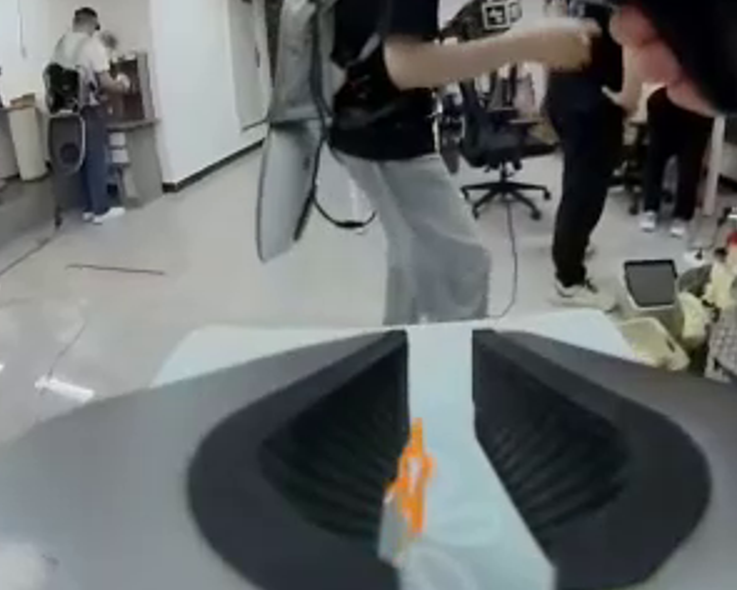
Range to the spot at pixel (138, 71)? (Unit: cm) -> about 278.4 centimetres
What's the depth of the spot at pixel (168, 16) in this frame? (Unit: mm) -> about 2797 millimetres
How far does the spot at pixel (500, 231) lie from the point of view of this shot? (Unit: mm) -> about 2202 millimetres
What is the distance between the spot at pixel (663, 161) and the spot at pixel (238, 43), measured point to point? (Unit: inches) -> about 190.0 inches
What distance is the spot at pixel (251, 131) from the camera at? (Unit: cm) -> about 474.0 centimetres
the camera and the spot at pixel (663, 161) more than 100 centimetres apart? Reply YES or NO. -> YES
